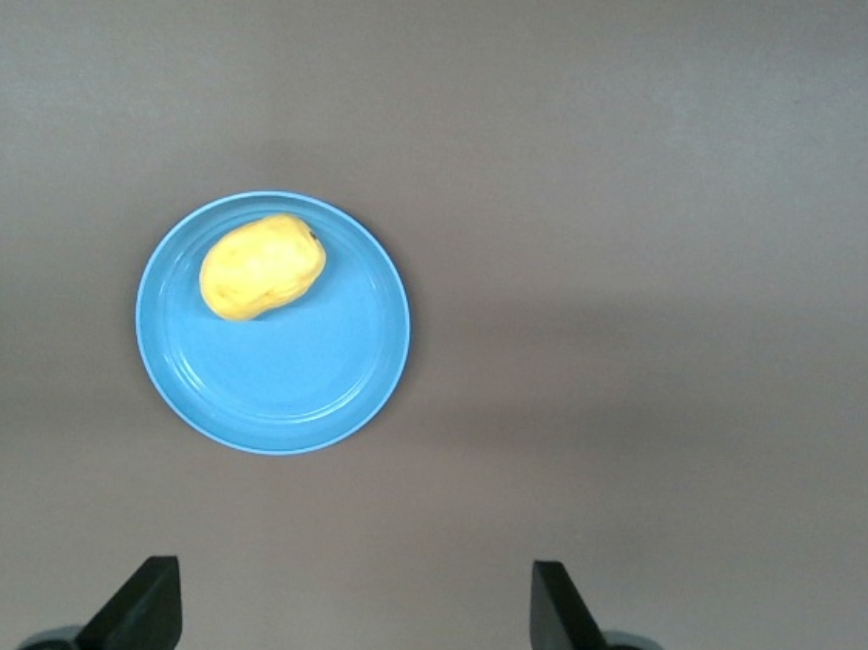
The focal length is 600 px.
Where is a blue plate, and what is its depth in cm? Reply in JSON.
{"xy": [284, 382], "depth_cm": 46.6}
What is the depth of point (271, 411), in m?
0.470
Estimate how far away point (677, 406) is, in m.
0.494
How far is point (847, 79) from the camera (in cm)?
43.4
